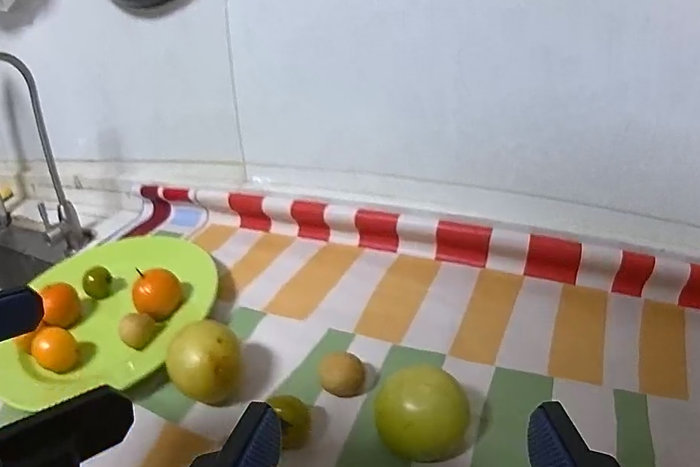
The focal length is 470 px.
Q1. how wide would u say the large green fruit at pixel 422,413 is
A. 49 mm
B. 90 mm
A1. A.

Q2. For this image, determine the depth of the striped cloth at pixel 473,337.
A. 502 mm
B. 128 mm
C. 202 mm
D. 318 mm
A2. D.

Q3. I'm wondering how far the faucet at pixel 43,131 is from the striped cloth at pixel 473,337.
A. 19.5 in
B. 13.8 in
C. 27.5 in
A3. A.

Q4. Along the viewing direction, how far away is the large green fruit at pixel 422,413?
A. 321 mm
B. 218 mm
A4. B.

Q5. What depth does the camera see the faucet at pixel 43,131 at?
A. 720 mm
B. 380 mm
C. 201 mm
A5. B.

